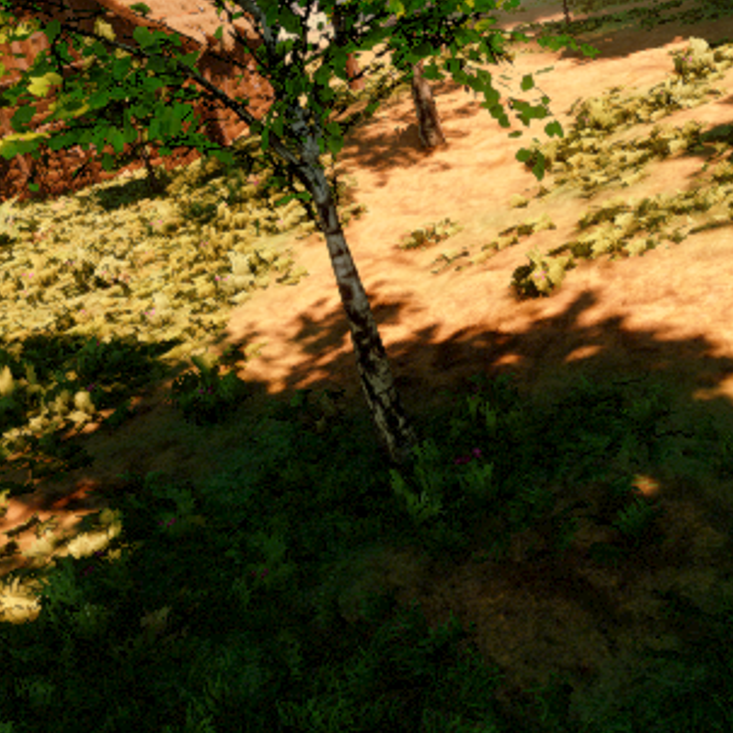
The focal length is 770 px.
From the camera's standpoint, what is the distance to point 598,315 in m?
6.76

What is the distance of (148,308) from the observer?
10.4 meters

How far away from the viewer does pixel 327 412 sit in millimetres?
6685

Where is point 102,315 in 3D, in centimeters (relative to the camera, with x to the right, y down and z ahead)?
(-370, -77, 1084)

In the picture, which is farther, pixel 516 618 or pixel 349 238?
pixel 349 238

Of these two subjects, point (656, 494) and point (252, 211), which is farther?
point (252, 211)

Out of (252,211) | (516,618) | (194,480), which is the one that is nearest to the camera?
(516,618)

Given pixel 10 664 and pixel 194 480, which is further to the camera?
pixel 194 480

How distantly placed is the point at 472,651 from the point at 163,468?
363 cm

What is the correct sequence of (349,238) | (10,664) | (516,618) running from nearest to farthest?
(516,618)
(10,664)
(349,238)

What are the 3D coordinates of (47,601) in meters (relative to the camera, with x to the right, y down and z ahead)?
(-1.99, 1.42, 5.07)

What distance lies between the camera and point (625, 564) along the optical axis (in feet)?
14.2

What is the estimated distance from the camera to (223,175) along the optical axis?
50.4 ft

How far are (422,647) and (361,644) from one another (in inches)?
12.7

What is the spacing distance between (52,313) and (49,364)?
7.70ft

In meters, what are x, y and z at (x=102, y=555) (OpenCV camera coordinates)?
(-1.72, 1.19, 5.26)

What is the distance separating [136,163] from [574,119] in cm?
1606

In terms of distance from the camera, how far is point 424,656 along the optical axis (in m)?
4.09

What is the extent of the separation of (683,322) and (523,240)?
3.12 m

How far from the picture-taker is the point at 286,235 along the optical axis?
12.0 m

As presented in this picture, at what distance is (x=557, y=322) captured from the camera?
6922mm

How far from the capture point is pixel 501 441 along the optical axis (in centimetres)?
550

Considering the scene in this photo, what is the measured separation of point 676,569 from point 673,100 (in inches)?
353
